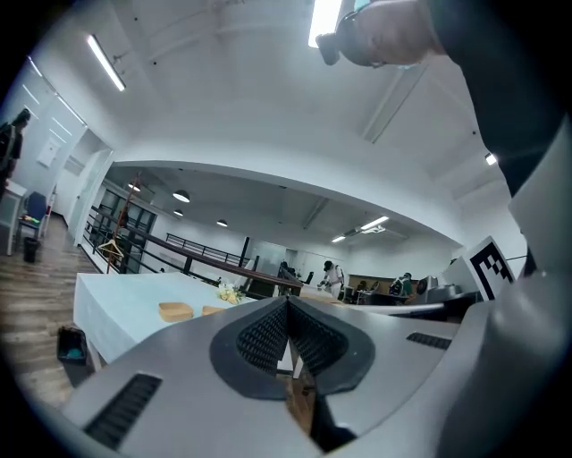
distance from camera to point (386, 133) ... 1.61 metres.
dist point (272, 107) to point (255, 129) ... 0.61 metres.
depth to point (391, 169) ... 1.76 metres.
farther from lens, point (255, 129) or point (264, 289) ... Point (264, 289).
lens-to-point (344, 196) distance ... 1.60 metres.
